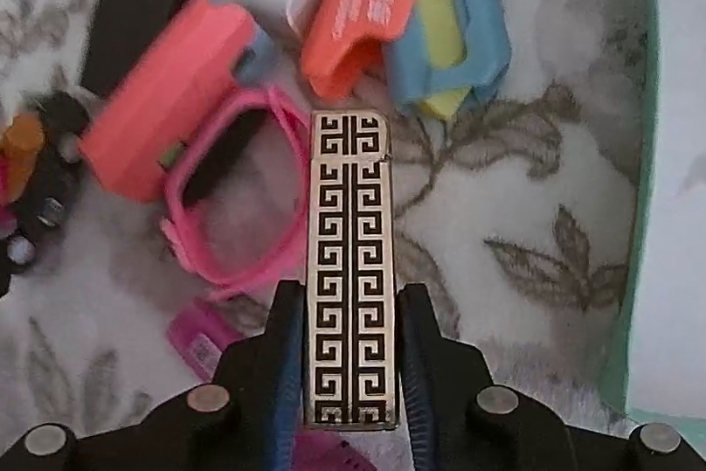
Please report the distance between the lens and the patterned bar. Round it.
10 centimeters

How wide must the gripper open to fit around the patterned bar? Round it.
2 centimeters

